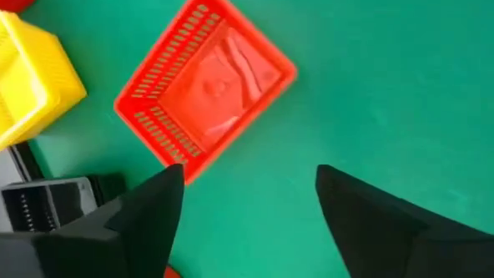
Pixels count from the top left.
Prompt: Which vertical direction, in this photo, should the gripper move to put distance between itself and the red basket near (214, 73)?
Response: down

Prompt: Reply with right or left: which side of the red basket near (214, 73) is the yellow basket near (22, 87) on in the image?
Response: left

